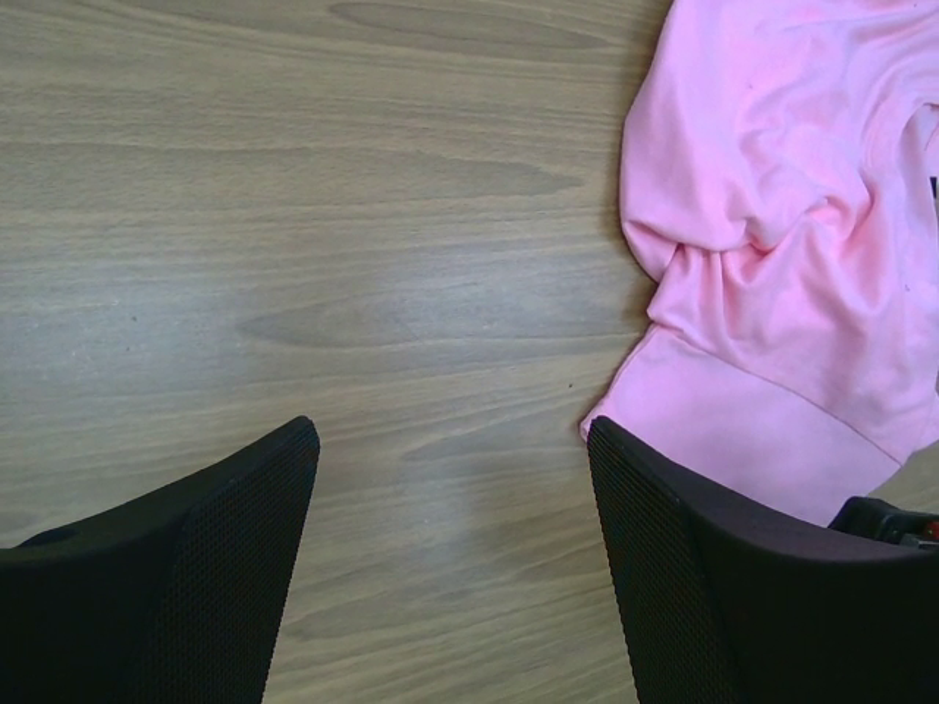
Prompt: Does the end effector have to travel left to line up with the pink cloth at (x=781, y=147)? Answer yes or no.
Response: no

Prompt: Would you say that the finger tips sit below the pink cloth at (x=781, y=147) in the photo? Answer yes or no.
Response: yes

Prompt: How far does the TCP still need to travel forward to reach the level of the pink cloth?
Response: 237mm

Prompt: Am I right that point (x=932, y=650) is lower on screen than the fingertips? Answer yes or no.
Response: yes

